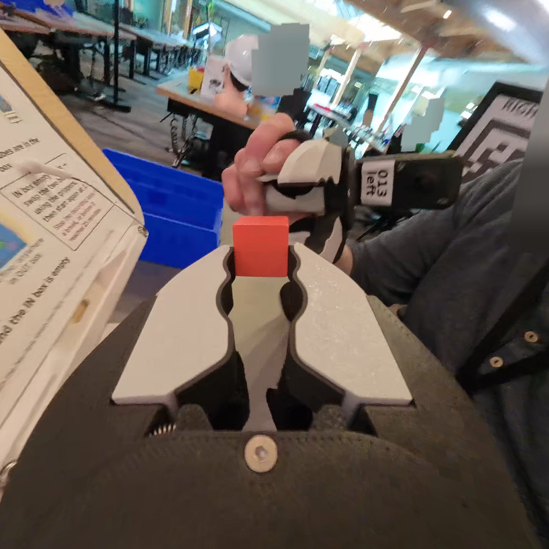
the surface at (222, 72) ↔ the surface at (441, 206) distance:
1.9 metres
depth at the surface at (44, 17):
2.1 metres
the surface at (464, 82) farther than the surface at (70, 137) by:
4.9 metres
